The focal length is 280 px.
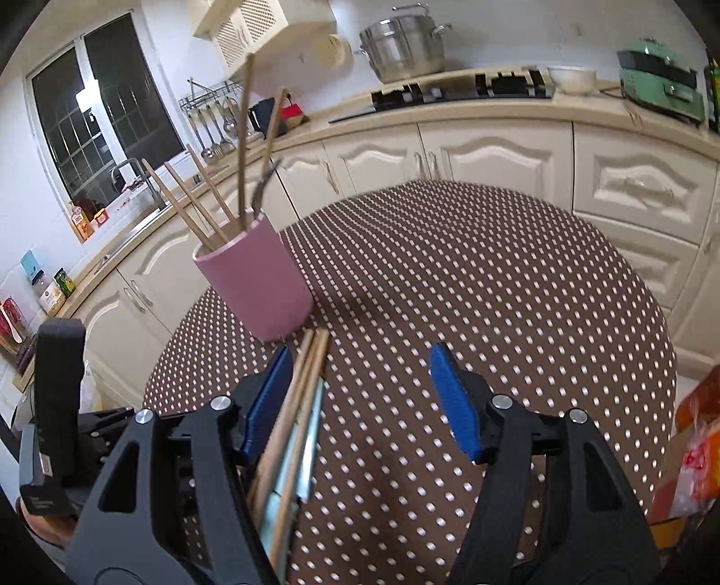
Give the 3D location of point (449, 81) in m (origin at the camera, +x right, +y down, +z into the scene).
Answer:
(0.263, -0.580, 0.640)

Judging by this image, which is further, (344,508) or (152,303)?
(152,303)

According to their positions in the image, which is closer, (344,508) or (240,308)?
(344,508)

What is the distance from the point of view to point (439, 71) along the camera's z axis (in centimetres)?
72.6

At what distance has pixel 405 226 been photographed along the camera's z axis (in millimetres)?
345

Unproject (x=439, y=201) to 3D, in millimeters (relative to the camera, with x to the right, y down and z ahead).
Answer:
(109, -106, 367)

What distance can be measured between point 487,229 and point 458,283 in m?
0.09

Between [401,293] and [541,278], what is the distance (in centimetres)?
13.3

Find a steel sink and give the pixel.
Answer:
(137, 230)

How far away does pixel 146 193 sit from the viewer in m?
1.19

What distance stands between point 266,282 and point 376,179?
2.408 feet

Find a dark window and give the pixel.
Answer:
(109, 103)

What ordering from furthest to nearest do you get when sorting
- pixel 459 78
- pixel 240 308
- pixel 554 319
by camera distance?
1. pixel 459 78
2. pixel 240 308
3. pixel 554 319

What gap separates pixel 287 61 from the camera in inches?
52.36

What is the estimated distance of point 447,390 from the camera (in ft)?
0.30

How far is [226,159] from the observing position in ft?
4.76

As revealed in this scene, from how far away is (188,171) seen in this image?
137.5cm

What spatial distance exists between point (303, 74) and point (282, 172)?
2.596ft

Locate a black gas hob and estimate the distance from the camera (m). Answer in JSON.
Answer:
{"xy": [450, 92], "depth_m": 0.651}

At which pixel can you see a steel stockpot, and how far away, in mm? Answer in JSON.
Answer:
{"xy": [405, 43], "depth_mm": 654}

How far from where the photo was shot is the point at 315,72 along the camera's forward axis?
51.45 inches
